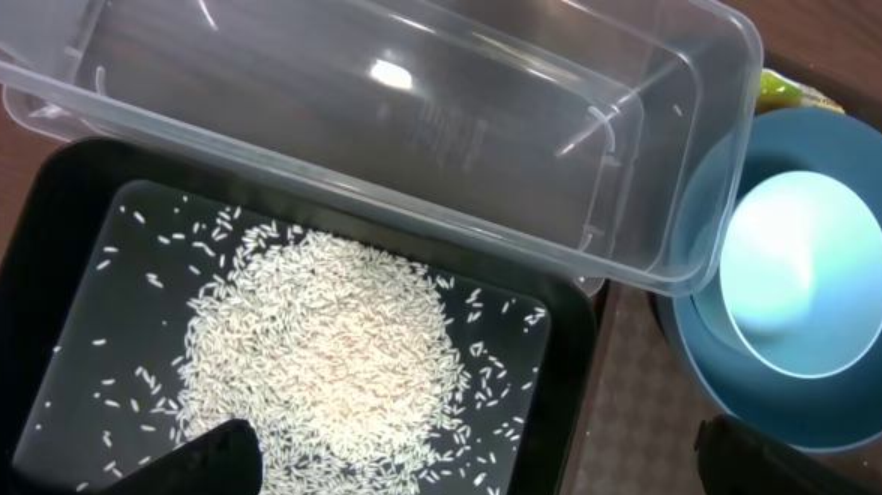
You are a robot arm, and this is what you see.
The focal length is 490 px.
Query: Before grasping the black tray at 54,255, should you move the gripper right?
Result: no
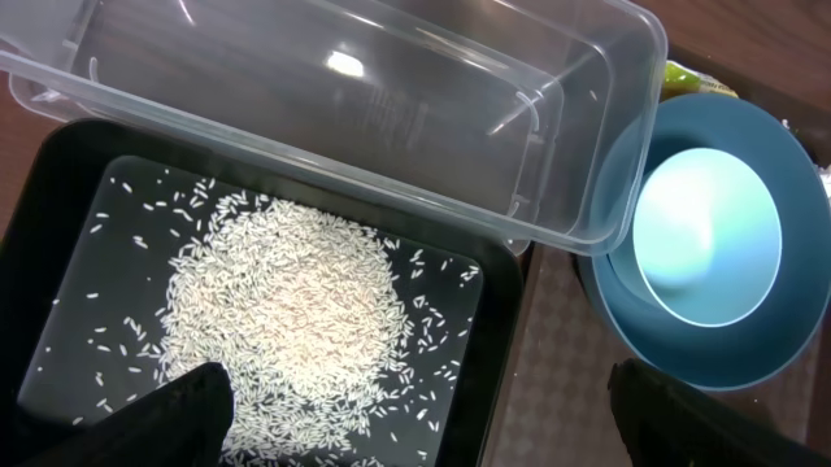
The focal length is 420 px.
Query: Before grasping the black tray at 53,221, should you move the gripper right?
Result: no
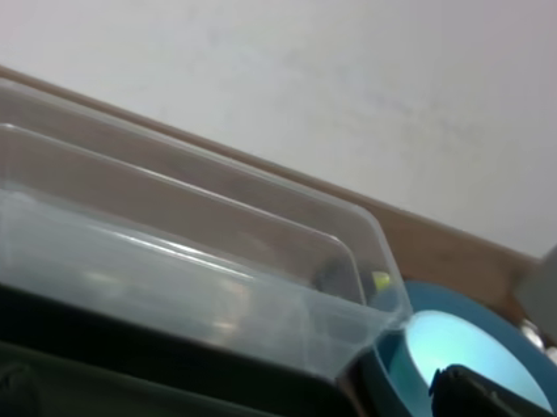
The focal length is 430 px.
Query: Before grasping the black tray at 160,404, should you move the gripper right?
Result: no
